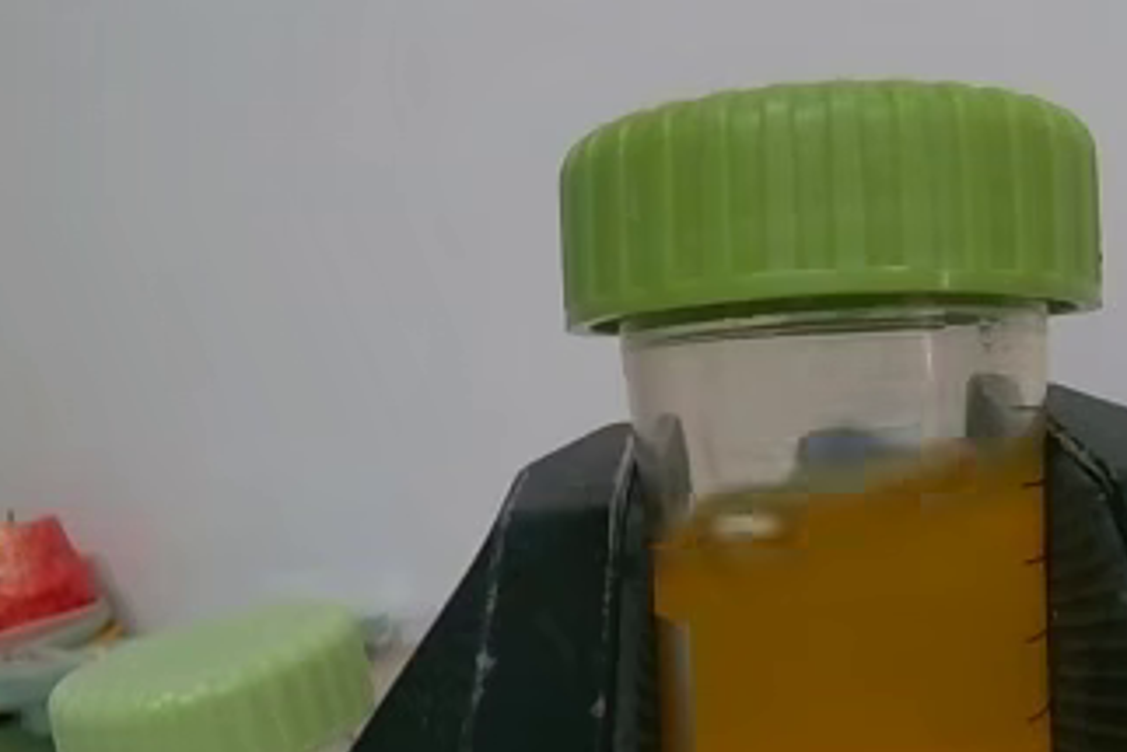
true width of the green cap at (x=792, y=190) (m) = 0.011
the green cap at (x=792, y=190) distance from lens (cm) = 7.3
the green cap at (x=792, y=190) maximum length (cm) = 3.2
